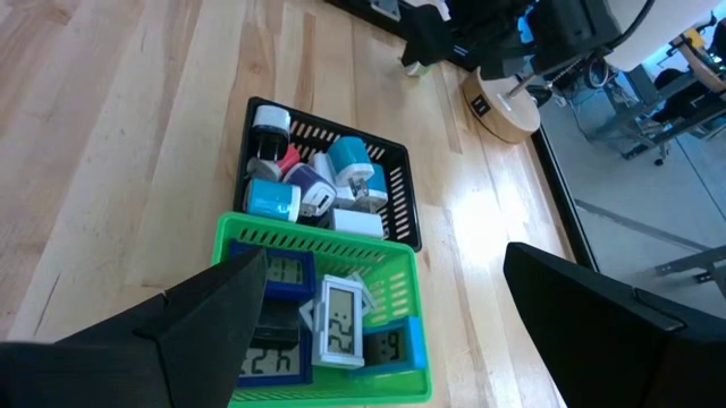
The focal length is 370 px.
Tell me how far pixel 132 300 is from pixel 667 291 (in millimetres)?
3232

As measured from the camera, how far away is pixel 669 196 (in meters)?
3.394

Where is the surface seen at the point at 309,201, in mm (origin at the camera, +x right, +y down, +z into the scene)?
(-40, -1, 285)

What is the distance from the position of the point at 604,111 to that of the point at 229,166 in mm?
3755

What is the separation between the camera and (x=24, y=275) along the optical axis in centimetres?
21.5

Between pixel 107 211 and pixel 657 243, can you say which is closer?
pixel 107 211

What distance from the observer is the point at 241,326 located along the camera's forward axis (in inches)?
3.44

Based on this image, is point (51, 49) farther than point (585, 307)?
Yes

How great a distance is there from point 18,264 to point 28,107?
0.117m

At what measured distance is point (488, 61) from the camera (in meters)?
0.427

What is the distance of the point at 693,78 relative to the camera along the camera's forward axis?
263.0 centimetres

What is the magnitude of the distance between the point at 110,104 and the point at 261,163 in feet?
0.432

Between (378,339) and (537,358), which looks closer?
(378,339)

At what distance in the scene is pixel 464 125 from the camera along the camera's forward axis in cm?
54.4

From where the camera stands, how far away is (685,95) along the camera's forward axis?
2.825 metres

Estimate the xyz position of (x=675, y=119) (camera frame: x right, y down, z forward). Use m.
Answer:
(2.572, -0.675, 2.996)

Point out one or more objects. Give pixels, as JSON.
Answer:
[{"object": "black mesh basket", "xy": [399, 194]}, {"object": "green mesh basket", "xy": [339, 239]}]

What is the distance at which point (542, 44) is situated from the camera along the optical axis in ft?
1.195
